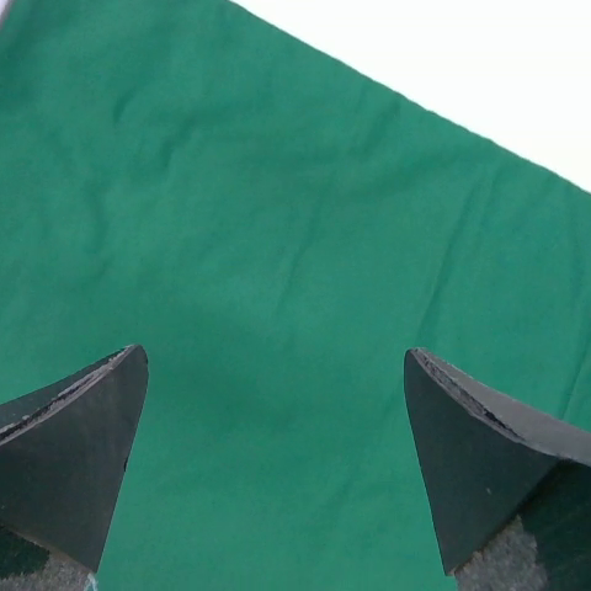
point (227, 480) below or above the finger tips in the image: below
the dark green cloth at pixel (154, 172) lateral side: left
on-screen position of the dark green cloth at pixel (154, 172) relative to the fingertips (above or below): above
